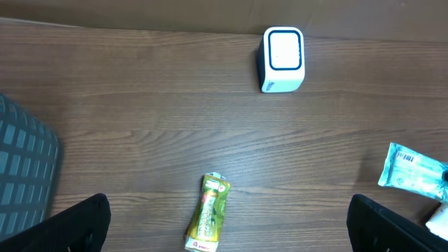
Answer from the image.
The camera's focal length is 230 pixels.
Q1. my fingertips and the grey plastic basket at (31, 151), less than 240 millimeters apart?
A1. No.

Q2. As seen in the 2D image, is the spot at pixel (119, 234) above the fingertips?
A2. No.

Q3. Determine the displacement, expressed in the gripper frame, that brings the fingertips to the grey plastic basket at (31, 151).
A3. 285 millimeters to the left, 107 millimeters down, 210 millimeters forward.

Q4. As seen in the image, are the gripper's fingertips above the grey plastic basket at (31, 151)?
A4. No.

